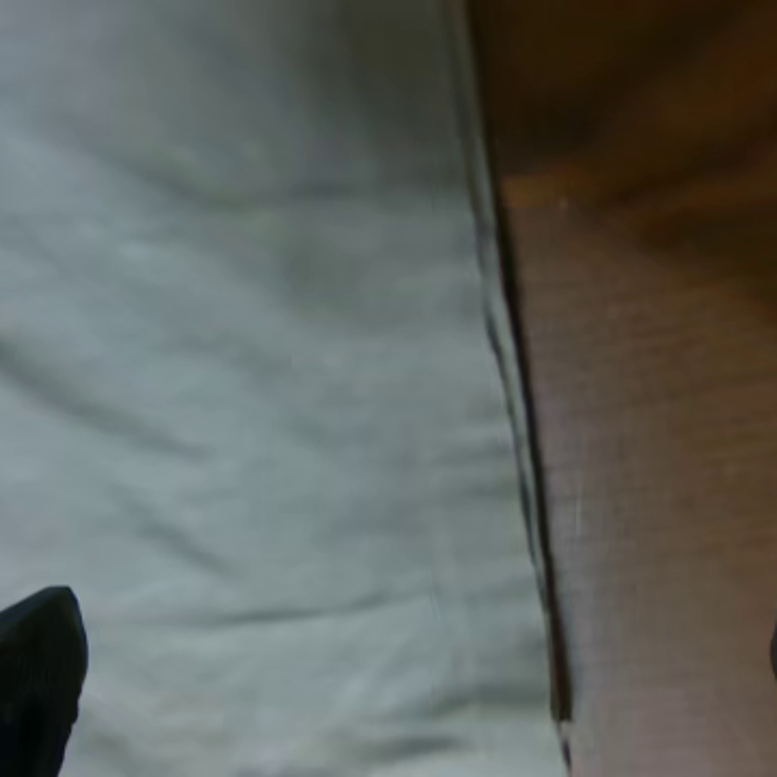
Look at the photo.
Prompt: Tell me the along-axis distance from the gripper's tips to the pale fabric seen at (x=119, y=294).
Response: 7.0 cm or so.

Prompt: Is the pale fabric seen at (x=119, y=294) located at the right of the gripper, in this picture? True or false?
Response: False

